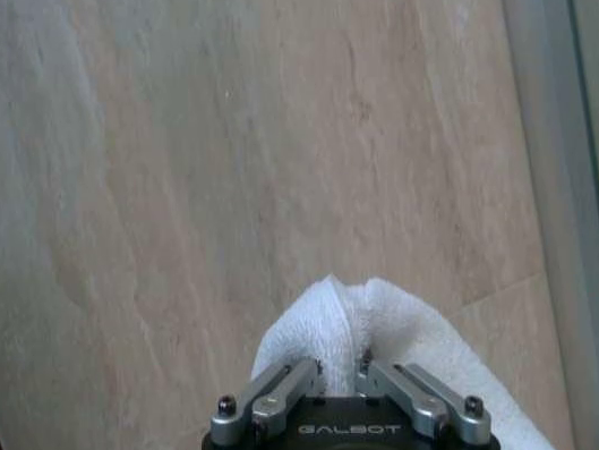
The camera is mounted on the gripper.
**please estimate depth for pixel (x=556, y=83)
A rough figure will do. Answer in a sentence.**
Relative to the camera, pixel (x=556, y=83) sits at a depth of 11 inches.

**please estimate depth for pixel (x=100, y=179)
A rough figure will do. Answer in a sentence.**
Relative to the camera, pixel (x=100, y=179) sits at a depth of 12 inches.

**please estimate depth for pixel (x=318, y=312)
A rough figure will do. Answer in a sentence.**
Relative to the camera, pixel (x=318, y=312) sits at a depth of 7 inches.

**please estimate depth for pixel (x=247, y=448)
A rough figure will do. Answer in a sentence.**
Relative to the camera, pixel (x=247, y=448) sits at a depth of 5 inches.

